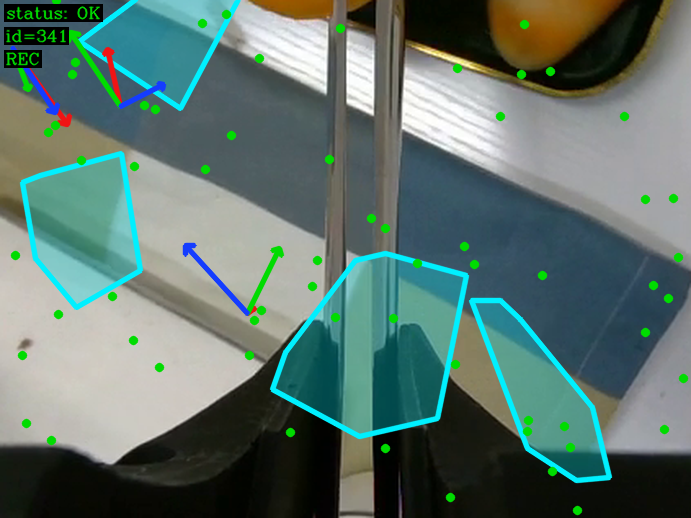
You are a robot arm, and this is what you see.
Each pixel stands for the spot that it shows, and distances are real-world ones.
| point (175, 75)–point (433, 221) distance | 14.9 centimeters. |
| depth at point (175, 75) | 32.3 centimeters. |
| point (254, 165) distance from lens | 31.7 centimeters. |
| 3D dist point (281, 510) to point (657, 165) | 23.9 centimeters. |
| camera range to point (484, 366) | 28.9 centimeters. |
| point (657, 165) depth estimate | 26.0 centimeters. |
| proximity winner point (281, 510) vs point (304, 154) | Point (281, 510). |
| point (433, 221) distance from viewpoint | 28.8 centimeters. |
